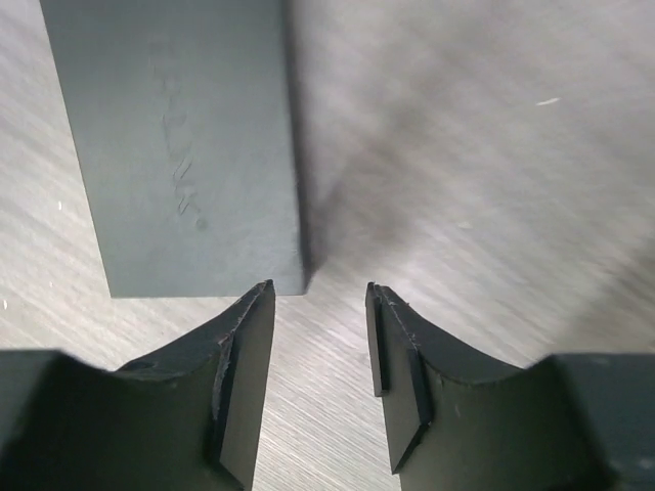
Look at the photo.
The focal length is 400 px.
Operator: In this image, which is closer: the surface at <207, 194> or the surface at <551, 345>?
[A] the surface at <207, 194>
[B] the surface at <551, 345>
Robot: A
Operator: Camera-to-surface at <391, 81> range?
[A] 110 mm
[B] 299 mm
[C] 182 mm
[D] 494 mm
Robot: C
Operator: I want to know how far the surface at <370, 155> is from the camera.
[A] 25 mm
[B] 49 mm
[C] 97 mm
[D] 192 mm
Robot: D
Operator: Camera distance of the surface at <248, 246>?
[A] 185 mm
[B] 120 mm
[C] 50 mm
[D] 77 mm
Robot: A
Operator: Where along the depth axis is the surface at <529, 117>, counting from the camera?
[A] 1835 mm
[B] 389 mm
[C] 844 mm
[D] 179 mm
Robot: D
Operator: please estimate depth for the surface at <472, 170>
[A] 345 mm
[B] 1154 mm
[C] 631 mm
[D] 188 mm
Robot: D
